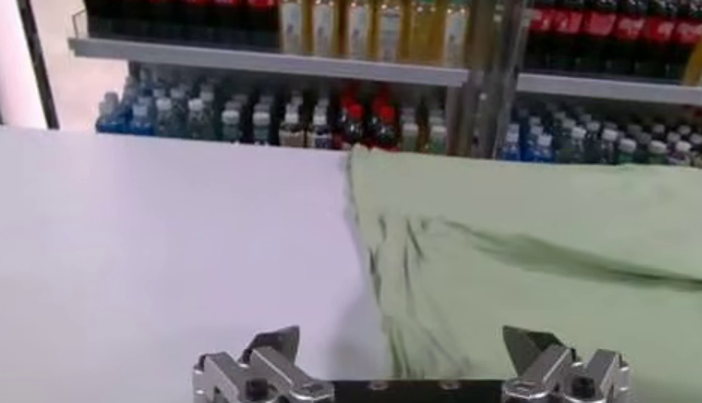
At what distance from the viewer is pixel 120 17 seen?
3.661 ft

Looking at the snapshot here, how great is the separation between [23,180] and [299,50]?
0.819m

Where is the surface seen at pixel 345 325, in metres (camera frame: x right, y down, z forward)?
(-0.003, 0.067, 0.265)

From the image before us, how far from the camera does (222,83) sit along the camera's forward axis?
1370 mm

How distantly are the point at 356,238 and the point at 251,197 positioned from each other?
3.77 inches

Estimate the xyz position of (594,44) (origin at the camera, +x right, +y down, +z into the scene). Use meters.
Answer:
(0.559, -0.360, 1.114)

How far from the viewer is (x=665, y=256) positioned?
0.339 metres

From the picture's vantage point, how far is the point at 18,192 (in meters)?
0.366

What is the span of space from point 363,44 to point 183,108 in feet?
1.515

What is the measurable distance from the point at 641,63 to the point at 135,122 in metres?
1.202

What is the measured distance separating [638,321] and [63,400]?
29.8cm

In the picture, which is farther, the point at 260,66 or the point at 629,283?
the point at 260,66

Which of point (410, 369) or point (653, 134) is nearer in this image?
point (410, 369)

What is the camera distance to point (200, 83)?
1344mm

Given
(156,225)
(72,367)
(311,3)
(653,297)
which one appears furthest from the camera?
(311,3)

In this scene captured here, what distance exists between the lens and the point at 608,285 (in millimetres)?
305

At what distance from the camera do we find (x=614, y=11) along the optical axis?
3.548ft

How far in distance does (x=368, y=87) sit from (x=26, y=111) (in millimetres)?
1375

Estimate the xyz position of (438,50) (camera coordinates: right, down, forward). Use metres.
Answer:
(0.200, -0.343, 1.124)

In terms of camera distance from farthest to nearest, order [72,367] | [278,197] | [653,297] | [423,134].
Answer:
[423,134] > [278,197] > [653,297] > [72,367]

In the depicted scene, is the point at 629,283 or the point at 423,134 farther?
the point at 423,134

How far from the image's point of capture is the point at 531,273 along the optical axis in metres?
0.313

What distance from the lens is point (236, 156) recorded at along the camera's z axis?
445 mm
